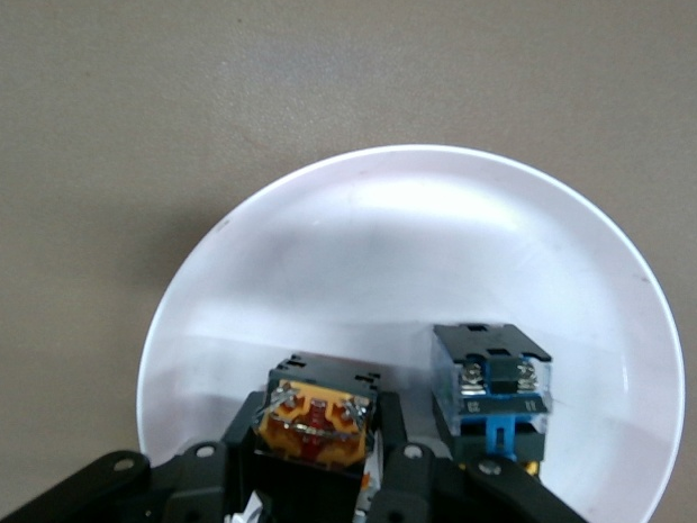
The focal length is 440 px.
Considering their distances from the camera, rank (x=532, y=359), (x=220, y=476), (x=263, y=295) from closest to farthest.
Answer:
1. (x=220, y=476)
2. (x=532, y=359)
3. (x=263, y=295)

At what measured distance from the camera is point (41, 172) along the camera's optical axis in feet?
0.494

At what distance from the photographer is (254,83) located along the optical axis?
146mm

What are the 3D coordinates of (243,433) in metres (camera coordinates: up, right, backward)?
(-0.051, -0.031, -0.129)

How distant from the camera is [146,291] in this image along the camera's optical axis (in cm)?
15.8

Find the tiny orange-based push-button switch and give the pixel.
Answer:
[315, 422]

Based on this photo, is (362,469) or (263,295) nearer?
(362,469)

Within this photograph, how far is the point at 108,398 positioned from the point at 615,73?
0.218 m

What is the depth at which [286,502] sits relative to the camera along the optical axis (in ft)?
0.414

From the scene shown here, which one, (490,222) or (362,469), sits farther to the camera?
(490,222)

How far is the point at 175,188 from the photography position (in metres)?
0.152

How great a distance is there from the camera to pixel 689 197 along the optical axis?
154 mm

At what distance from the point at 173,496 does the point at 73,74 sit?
136 millimetres

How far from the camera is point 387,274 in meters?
0.154

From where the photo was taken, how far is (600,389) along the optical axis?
0.160 m

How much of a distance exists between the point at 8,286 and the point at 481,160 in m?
0.170

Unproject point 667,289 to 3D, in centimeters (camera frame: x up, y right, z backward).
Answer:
(-1.1, 12.0, -16.0)

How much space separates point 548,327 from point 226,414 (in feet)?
0.400
